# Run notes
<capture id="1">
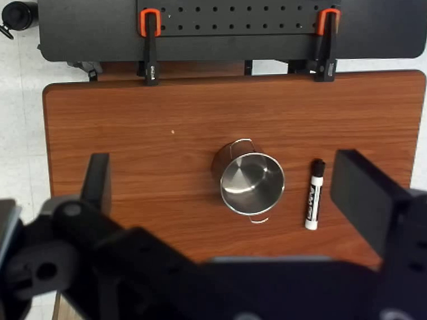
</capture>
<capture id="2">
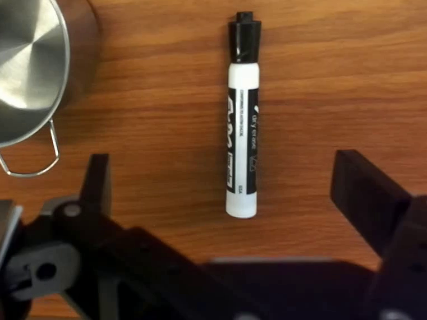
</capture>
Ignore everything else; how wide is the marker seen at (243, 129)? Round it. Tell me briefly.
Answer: Somewhere near 2 centimeters.
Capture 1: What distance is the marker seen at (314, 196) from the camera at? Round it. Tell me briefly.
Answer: Approximately 69 centimeters.
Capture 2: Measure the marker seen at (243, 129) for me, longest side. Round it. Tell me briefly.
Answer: I'd guess 13 centimeters.
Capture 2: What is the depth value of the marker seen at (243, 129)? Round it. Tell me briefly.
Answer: I'd say 26 centimeters.
